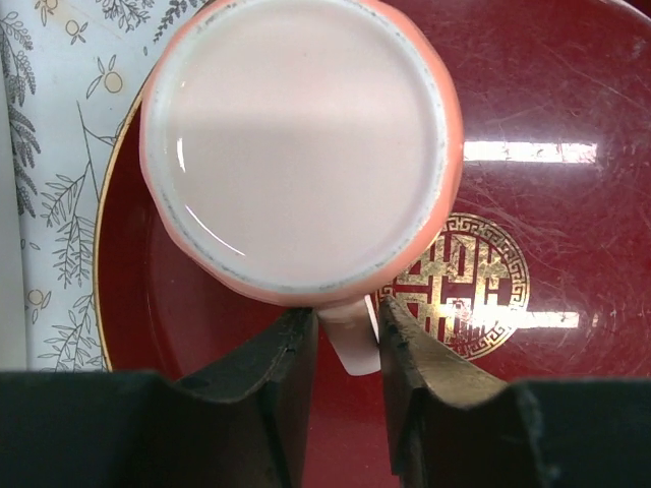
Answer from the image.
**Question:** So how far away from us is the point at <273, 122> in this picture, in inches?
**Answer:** Around 3.9 in.

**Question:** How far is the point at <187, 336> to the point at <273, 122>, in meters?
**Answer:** Roughly 0.139 m.

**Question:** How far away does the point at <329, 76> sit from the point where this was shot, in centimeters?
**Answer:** Close to 9.7 cm.

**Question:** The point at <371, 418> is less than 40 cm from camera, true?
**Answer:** yep

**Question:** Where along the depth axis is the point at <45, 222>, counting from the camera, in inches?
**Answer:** It's about 8.2 in away.

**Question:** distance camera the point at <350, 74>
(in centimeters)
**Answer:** The point at <350, 74> sits about 9.6 cm away.

